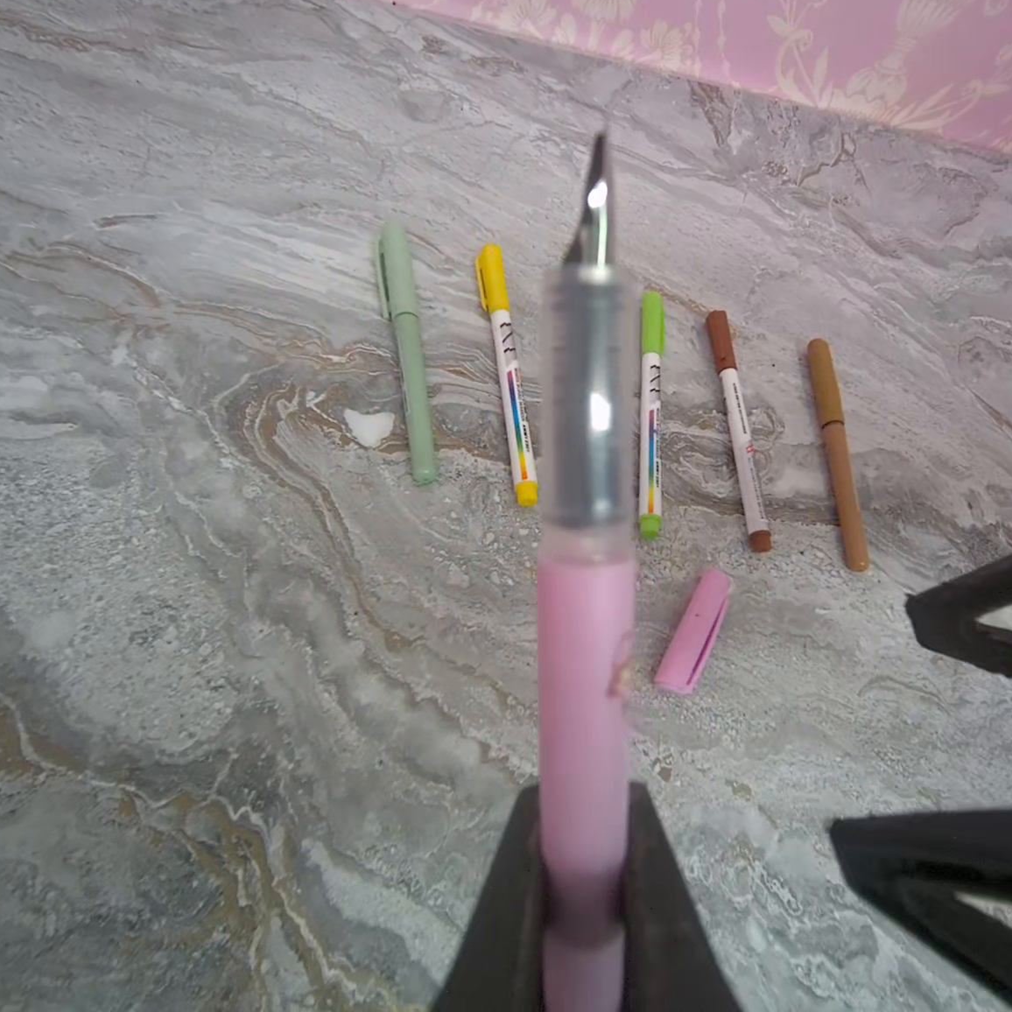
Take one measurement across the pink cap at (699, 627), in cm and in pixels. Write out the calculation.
True size ≈ 5.6 cm
Edges: (669, 692), (724, 575)
Apparent size = sqrt((724 - 669)^2 + (692 - 575)^2) = 129 px
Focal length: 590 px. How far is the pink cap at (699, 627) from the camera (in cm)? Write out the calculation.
Distance from the camera = focal length * true size / apparent size = 590 * 5.6 / 129 = 25.6 cm
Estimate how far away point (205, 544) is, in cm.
22.3
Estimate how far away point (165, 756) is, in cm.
19.2
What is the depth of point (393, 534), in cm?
24.6
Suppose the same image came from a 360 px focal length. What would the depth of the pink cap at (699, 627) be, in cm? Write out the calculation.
Distance from the camera = focal length * true size / apparent size = 360 * 5.6 / 129 = 15.6 cm
